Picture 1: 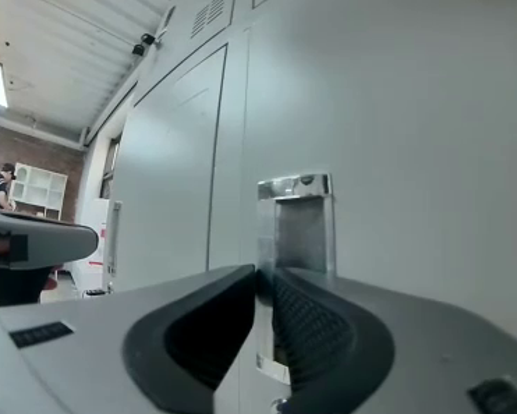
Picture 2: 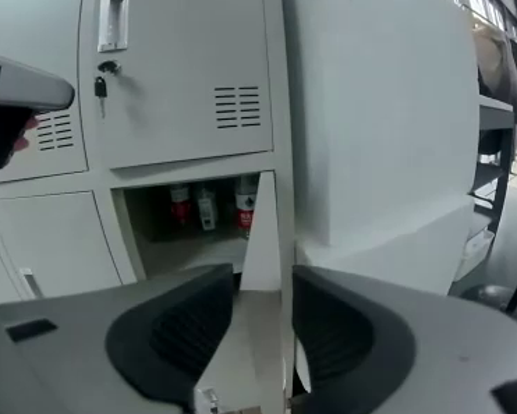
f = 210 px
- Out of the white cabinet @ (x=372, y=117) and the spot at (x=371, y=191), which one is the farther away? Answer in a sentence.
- Between the white cabinet @ (x=372, y=117) and the spot at (x=371, y=191), the more distant from the lens is the spot at (x=371, y=191).
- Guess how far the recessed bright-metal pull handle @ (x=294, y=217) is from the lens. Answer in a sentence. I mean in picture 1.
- Relative to the camera, the recessed bright-metal pull handle @ (x=294, y=217) sits at a depth of 0.115m.
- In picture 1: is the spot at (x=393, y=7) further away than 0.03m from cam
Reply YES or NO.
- YES.
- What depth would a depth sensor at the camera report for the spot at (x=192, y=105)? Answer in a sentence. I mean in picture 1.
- The scene depth at the spot at (x=192, y=105) is 0.186m.
